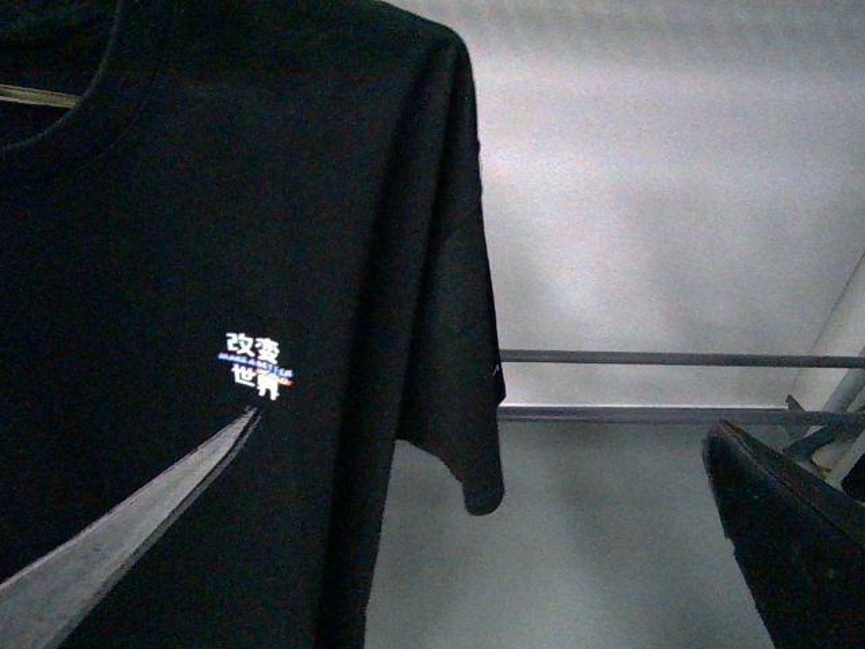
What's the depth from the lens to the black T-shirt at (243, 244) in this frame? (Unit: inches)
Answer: 11.3 inches
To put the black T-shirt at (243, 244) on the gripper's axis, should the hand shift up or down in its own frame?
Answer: down
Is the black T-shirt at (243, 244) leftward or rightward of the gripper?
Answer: left
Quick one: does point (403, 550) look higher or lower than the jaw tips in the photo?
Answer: lower
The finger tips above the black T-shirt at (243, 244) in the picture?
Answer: no
